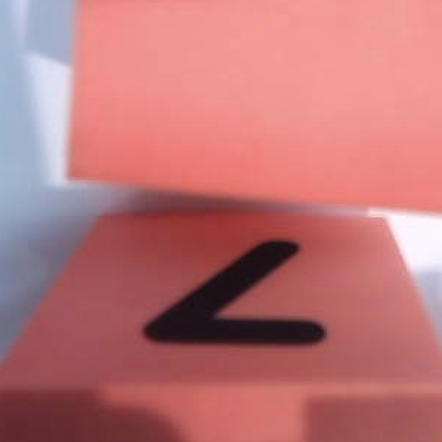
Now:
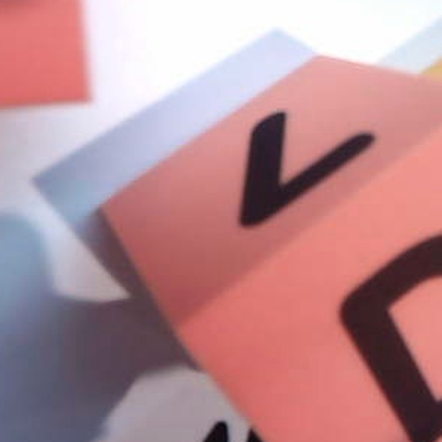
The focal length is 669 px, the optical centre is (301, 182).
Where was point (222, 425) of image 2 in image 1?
on the gripper
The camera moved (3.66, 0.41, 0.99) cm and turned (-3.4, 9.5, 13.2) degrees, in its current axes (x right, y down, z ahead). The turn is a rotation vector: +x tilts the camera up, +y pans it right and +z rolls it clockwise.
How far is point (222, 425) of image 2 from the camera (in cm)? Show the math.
Same point in image 1: it moves with the camera, so can't triangulate
Depth ≈ 9.3 cm
